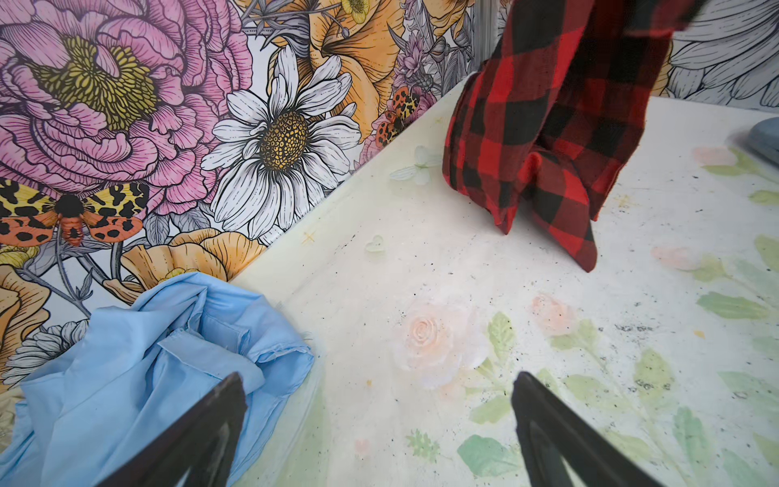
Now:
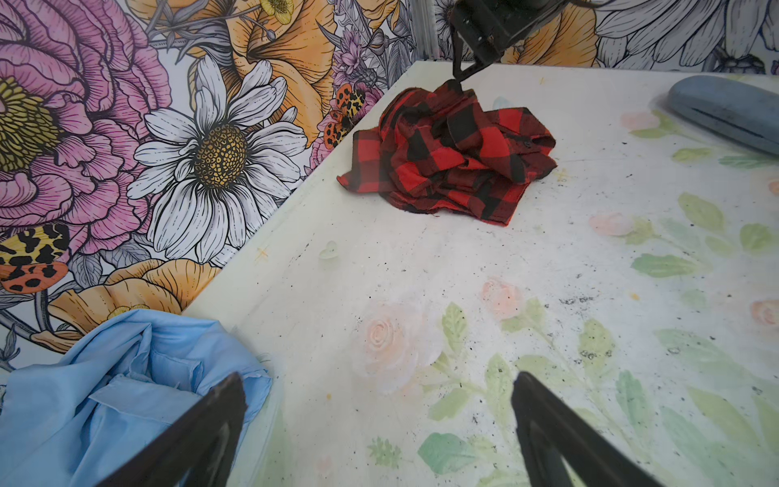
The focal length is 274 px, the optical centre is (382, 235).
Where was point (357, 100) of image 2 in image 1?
[411, 103]
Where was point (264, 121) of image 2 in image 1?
[326, 113]
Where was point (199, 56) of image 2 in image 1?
[281, 45]
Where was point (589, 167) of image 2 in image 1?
[654, 197]
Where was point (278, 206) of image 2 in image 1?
[325, 195]
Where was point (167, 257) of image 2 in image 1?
[223, 228]
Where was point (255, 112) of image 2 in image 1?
[319, 103]
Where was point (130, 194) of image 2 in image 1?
[204, 165]
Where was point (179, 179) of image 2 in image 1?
[245, 157]
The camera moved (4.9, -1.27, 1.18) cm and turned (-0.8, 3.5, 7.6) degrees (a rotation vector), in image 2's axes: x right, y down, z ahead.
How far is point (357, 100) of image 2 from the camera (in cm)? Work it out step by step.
Same point in image 1: (411, 103)
Lens distortion: small, but non-square pixels can throw off triangulation
Depth ≈ 63.2 cm
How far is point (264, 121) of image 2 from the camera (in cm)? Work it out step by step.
Same point in image 1: (326, 113)
Lens distortion: small, but non-square pixels can throw off triangulation
Depth ≈ 49.5 cm
